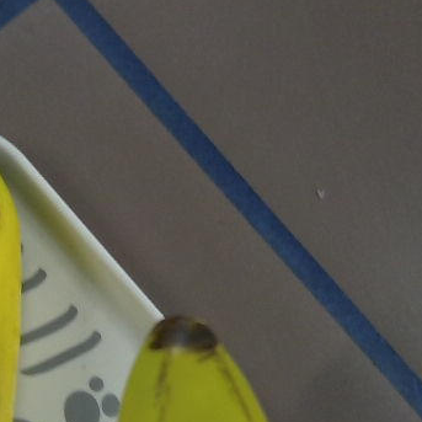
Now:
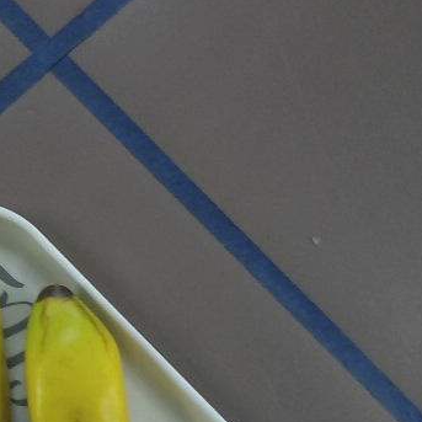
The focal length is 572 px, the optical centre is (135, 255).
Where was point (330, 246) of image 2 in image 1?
[335, 200]
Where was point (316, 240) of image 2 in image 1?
[321, 192]
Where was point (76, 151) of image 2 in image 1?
[72, 81]
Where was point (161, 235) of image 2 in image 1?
[157, 175]
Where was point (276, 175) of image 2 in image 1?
[283, 121]
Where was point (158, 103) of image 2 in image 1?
[162, 36]
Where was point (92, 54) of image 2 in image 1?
out of view
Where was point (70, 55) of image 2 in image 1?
out of view
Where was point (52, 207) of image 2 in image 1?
[42, 137]
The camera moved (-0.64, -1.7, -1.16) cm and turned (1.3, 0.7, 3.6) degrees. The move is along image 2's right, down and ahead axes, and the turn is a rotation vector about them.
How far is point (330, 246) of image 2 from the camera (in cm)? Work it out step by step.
Same point in image 1: (335, 200)
Lens distortion: small
With the camera's turn undone = (335, 200) rotated by (-1.3, -0.7, -3.6) degrees = (323, 201)
Disparity in y = 201 - 246 = -45 px
Pixels from centre = 201 - 255 = -54 px
Depth = (focal length * move down - pixels from centre * move ahead) / disparity = (572 * (-1.7) - (-54) * (-1.16)) / (-45) = (-972.4 - 62.64) / (-45) = -1035.04 / (-45) = 23.0 cm
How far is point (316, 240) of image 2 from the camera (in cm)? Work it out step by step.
Same point in image 1: (321, 192)
Lens distortion: small
With the camera's turn undone = (321, 192) rotated by (-1.3, -0.7, -3.6) degrees = (309, 194)
Disparity in y = 194 - 240 = -46 px
Pixels from centre = 194 - 255 = -61 px
Depth = (focal length * move down - pixels from centre * move ahead) / disparity = (572 * (-1.7) - (-61) * (-1.16)) / (-46) = (-972.4 - 70.76) / (-46) = -1043.16 / (-46) = 22.7 cm
